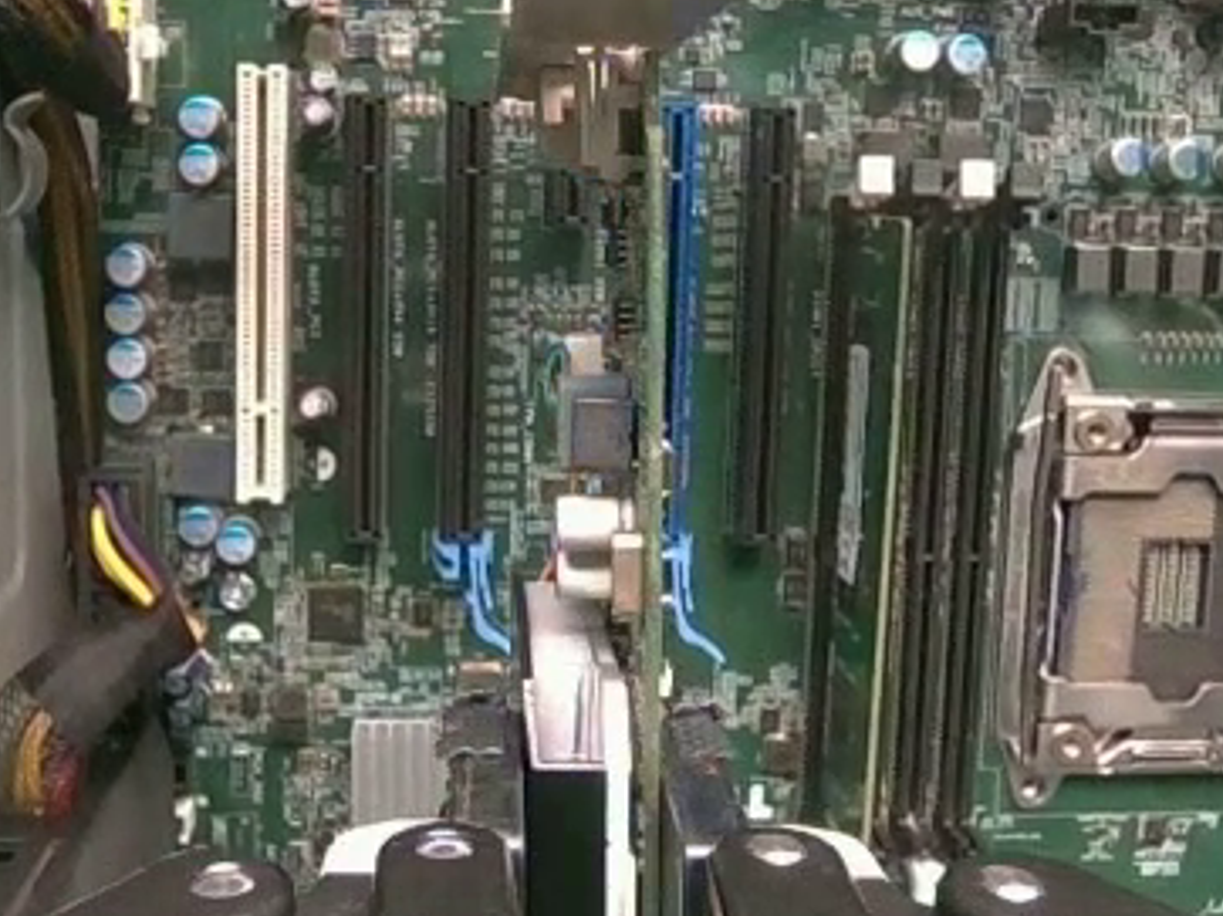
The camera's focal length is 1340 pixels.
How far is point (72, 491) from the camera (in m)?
0.27
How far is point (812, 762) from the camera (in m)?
0.29
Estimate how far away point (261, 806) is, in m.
0.28
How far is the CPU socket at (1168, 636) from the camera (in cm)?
29.5
